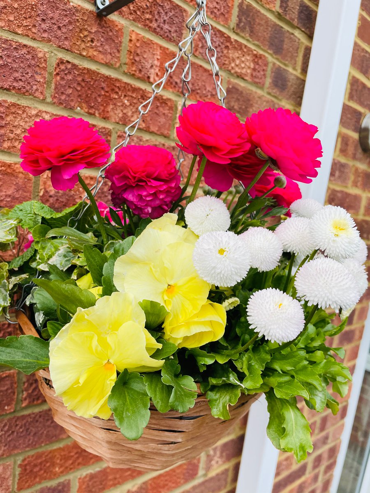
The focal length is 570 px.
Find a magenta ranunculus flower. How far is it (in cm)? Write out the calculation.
Position in the image: (63, 150)
Edge pixels: (20, 152), (108, 147)
Size in pixels = sqrt((108 - 20)^2 + (152 - 147)^2) = 88 px
Actual size ≈ 10.3 cm
Distance from the camera = focal length * actual size / size in pixels = 570 * 10.3 / 88 = 66.7 cm
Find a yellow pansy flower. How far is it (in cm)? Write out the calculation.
Position in the image: (99, 353)
Edge pixels: (64, 404), (136, 303)
Size in pixels = sqrt((136 - 64)^2 + (404 - 303)^2) = 124 px
Actual size ≈ 13.3 cm
Distance from the camera = focal length * actual size / size in pixels = 570 * 13.3 / 124 = 61.1 cm
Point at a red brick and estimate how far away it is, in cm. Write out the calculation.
Position in the image: (108, 98)
Edge pixels: (54, 77), (172, 120)
Size in pixels = sqrt((172 - 54)^2 + (120 - 77)^2) = 126 px
Actual size ≈ 21.4 cm
Distance from the camera = focal length * actual size / size in pixels = 570 * 21.4 / 126 = 96.8 cm
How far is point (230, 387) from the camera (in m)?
0.661
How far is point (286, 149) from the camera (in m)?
0.658
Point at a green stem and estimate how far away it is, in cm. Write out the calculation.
Position in the image: (94, 209)
Edge pixels: (79, 173), (107, 242)
Size in pixels = sqrt((107 - 79)^2 + (242 - 173)^2) = 74 px
Actual size ≈ 9.5 cm
Distance from the camera = focal length * actual size / size in pixels = 570 * 9.5 / 74 = 73.2 cm
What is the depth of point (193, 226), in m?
0.684
